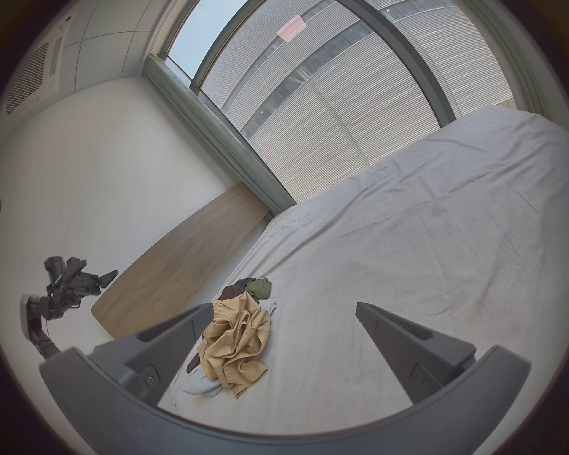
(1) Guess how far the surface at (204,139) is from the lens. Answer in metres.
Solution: 1.219
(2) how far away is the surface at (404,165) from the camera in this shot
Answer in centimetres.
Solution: 55.8
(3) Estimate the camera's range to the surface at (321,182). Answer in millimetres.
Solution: 1221
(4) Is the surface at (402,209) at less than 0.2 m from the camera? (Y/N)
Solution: N
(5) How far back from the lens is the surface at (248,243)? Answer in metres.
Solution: 1.292
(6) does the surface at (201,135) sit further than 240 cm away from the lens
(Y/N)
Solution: N
